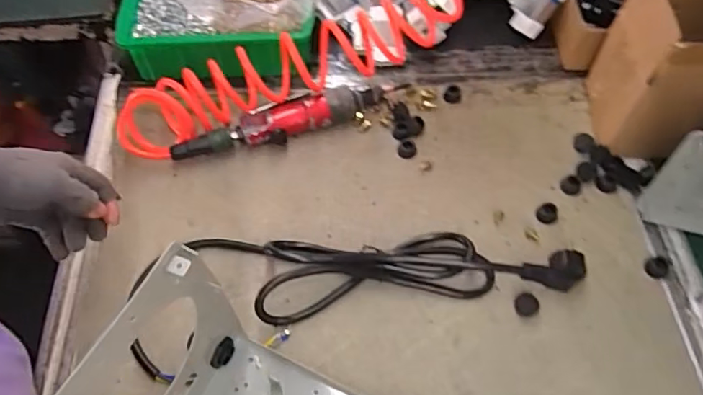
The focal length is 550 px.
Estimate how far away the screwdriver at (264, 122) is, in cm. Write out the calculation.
Edge pixels: (170, 157), (384, 90)
Physical span across the view ≈ 27.6 cm
Apparent span = √((384 - 170)² + (157 - 90)²) = 224 px
Depth = focal length · physical span / apparent span = 550 · 27.6 / 224 = 67.8 cm
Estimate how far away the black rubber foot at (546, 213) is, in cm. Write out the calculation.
Edge pixels: (535, 213), (557, 213)
Physical span across the view ≈ 2.5 cm
Apparent span = 557 - 535 = 22 px
Depth = focal length · physical span / apparent span = 550 · 2.5 / 22 = 62.5 cm
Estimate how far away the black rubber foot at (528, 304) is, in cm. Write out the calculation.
Edge pixels: (513, 304), (539, 304)
Physical span across the view ≈ 2.7 cm
Apparent span = 539 - 513 = 26 px
Depth = focal length · physical span / apparent span = 550 · 2.7 / 26 = 57.1 cm
